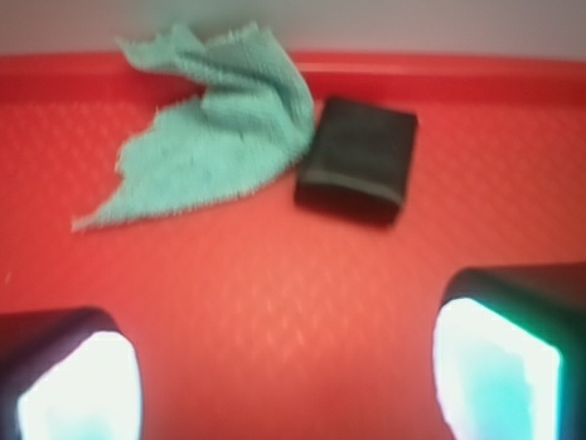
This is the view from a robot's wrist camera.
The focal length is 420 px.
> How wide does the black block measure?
3.9 cm or so.
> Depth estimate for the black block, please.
I'd estimate 16.3 cm.
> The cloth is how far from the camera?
The camera is 18.7 cm from the cloth.
